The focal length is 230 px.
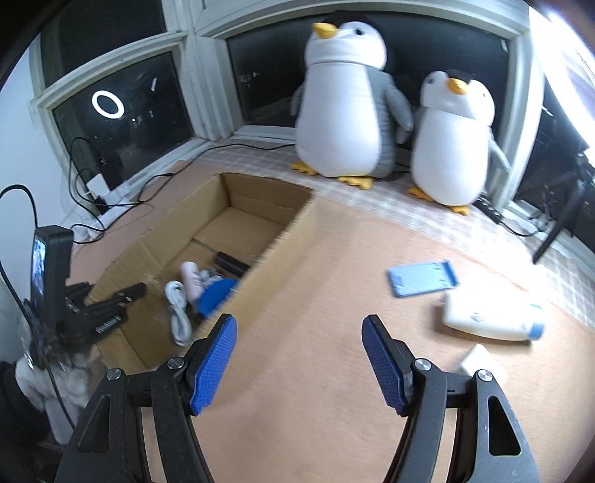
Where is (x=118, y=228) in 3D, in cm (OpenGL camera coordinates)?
(-37.3, 6.3, -36.6)

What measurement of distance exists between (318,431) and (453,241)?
27.3cm

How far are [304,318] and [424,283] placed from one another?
131mm

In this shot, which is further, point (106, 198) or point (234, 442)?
point (106, 198)

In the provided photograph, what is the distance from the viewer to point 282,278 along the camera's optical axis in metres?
0.23

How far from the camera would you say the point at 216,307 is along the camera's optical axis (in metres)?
0.20

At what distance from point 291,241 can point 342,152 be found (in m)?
0.19

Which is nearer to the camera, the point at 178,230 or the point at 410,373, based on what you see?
the point at 410,373

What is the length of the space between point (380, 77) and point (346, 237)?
0.796 feet

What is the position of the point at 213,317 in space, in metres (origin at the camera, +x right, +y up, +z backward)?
(-0.060, -0.042, -0.151)

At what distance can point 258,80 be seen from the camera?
45.0 cm

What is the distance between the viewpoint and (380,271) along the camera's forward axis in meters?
0.24

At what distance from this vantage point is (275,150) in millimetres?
477

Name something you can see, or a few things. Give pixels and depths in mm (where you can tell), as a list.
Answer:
- white bottle [491,321]: 155 mm
- small white block [483,362]
- blue phone stand [422,278]: 220 mm

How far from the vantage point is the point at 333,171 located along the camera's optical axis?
1.138ft

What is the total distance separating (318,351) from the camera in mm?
191

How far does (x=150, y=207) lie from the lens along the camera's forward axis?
0.39m

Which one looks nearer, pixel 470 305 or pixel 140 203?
pixel 470 305
